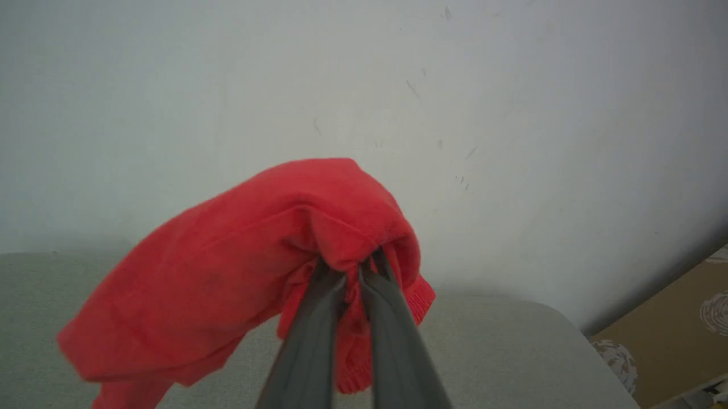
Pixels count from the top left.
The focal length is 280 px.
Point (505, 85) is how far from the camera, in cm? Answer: 39.5
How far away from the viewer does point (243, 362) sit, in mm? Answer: 313
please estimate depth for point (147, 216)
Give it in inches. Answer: 19.0
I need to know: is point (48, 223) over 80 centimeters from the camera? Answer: No
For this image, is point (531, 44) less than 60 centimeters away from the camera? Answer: Yes
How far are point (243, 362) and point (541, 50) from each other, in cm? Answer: 54.1
